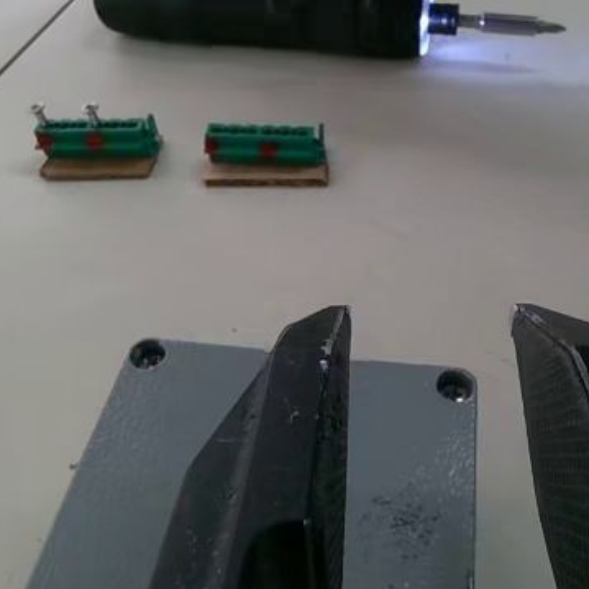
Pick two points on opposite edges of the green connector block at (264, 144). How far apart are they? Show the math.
Real span ≈ 4.8 cm
Opposite edges: (205, 144), (324, 144)
Span in the image = 324 - 205 = 119 px
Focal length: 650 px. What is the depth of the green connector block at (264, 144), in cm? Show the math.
Depth = focal length * real span / span in the image = 650 * 4.8 / 119 = 26.2 cm
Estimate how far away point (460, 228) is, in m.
0.25
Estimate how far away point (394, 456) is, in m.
0.13
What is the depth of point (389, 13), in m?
0.31
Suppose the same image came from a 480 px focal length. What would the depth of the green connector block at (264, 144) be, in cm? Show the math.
Depth = focal length * real span / span in the image = 480 * 4.8 / 119 = 19.4 cm
